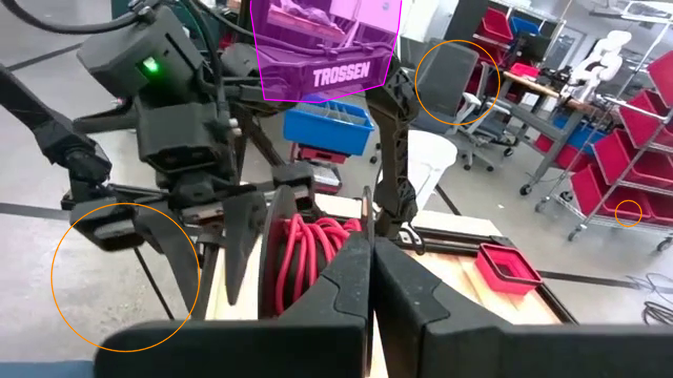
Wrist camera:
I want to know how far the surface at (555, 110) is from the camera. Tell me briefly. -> Roughly 3.3 m.
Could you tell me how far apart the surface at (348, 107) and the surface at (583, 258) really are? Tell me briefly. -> Straight line: 2.2 m.
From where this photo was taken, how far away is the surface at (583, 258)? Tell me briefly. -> 2.7 m from the camera.
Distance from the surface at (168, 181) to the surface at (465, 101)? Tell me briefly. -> Best guess: 3.2 m.
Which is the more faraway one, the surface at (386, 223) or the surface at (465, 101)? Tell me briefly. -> The surface at (465, 101), by depth.
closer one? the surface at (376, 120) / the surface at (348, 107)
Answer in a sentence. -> The closer one is the surface at (376, 120).
